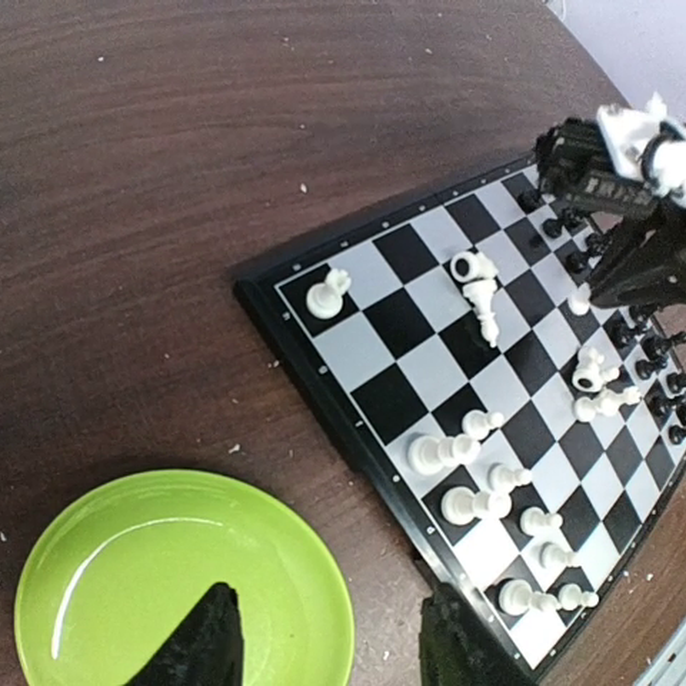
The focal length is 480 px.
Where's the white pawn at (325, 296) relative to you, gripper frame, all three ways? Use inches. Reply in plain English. The move is 0.2 inches left, 0.6 inches up and 6.4 inches forward.
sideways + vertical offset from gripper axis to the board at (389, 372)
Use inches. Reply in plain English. In gripper coordinates, pointing the fingers straight at the board at (389, 372) calls for a shift of 1.1 inches right and 0.8 inches down.
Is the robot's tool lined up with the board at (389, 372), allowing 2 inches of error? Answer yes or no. Yes
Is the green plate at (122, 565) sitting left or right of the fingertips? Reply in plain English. Left, judging by the image.
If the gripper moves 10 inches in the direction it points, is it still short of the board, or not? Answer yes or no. No
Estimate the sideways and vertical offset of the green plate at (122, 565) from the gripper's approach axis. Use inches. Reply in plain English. The sideways and vertical offset from the gripper's axis to the green plate at (122, 565) is 3.6 inches left and 2.9 inches down.
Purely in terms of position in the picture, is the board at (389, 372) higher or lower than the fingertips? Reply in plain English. In the picture, the board at (389, 372) appears higher than the fingertips.
